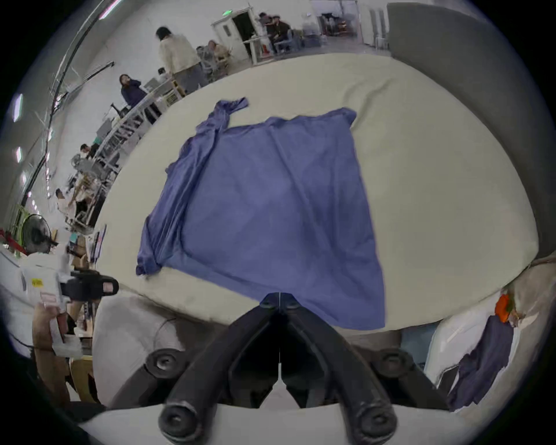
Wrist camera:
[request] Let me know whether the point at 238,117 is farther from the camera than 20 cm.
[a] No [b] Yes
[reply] b
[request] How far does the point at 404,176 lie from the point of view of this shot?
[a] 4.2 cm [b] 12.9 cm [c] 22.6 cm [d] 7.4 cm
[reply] c
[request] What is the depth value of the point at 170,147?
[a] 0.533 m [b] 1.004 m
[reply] a
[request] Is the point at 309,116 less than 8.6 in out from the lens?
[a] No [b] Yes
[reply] a
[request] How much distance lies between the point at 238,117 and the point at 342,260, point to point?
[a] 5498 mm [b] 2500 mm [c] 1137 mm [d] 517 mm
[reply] d
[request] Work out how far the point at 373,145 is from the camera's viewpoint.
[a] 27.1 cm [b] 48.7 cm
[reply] a
